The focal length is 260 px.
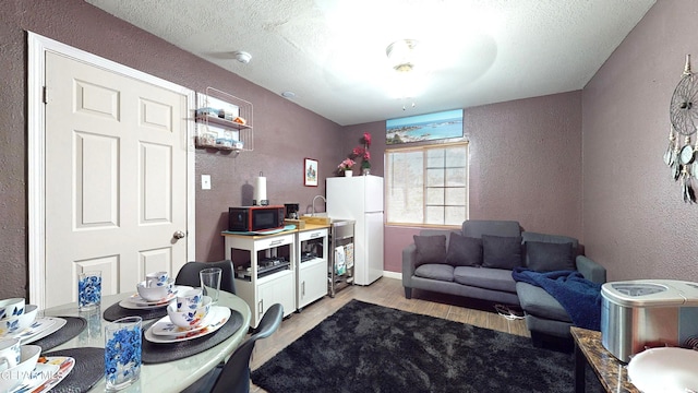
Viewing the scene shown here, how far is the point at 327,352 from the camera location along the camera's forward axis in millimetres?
2061

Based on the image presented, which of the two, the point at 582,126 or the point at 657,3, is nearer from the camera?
the point at 657,3

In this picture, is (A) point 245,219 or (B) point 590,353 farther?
(A) point 245,219

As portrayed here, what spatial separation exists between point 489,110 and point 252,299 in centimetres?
366

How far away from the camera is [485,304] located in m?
3.03

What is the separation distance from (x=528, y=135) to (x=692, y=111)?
1978 mm

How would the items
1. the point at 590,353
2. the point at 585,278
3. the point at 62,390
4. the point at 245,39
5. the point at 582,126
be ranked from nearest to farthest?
the point at 62,390, the point at 590,353, the point at 245,39, the point at 585,278, the point at 582,126

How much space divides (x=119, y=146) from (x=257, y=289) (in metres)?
1.54

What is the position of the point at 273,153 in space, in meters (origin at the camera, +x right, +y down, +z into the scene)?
(-0.93, -0.53, 3.14)

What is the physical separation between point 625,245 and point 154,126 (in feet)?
12.7

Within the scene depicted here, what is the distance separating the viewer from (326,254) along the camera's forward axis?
3.25 metres

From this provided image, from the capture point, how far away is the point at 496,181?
345 centimetres

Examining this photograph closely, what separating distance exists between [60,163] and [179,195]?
716mm

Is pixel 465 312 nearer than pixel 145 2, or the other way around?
pixel 145 2

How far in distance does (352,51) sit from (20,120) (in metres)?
2.20

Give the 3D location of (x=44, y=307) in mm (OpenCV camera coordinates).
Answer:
(-1832, 665, 1542)

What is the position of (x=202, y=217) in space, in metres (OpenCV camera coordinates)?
(-1.35, 0.20, 2.37)

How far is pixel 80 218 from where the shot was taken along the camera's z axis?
66.3 inches

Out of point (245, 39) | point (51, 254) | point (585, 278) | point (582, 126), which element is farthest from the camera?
point (582, 126)

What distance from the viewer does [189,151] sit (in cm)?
226

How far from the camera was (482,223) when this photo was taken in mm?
3373

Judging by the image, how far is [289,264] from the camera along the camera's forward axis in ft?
9.05

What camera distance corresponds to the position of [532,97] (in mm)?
3246
